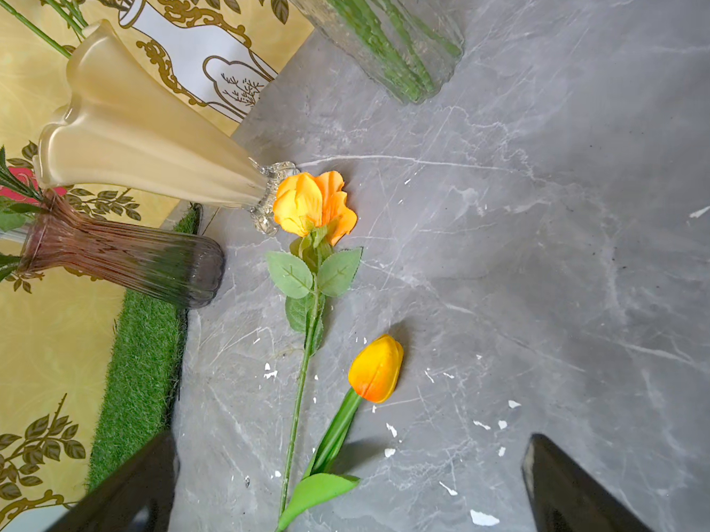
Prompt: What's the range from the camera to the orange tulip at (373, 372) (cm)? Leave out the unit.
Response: 24.8

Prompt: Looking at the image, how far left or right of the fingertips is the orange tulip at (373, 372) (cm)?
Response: right by 1.9

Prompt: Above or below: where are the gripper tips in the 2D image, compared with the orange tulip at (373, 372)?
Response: below

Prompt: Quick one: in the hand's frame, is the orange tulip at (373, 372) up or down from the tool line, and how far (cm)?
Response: down by 9.6

